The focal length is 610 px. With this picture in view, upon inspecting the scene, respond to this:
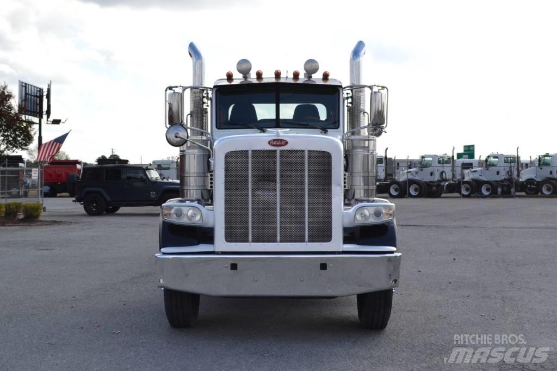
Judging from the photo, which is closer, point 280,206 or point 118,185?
point 280,206

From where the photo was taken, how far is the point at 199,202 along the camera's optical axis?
19.4ft

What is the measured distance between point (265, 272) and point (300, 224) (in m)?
0.58

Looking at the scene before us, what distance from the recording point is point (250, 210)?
222 inches

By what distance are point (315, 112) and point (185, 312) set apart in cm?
292

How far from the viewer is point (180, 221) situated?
18.5 feet

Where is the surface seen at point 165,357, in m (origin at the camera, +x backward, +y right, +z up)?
(-5.02, -0.93, -1.41)

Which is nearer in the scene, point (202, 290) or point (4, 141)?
point (202, 290)

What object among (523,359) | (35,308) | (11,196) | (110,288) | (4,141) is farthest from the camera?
(4,141)

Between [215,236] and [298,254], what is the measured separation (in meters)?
0.78

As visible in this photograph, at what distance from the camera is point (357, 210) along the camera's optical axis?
5.63 m

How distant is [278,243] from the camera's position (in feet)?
18.4

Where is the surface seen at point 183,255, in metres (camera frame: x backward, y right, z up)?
(-5.50, -0.85, -0.63)

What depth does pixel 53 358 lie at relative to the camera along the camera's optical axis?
5.02 meters

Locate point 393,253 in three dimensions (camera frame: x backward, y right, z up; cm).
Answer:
(-554, 104, -62)

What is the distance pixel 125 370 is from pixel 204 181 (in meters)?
2.78

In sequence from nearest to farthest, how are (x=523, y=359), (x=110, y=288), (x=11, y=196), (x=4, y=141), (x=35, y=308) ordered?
(x=523, y=359) → (x=35, y=308) → (x=110, y=288) → (x=11, y=196) → (x=4, y=141)

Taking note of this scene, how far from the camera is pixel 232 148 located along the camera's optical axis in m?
5.69

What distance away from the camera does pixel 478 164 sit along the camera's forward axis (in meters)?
43.4

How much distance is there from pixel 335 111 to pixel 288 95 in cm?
60

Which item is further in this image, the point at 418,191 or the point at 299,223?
the point at 418,191

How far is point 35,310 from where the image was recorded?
686 centimetres

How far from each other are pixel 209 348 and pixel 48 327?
1.83 metres
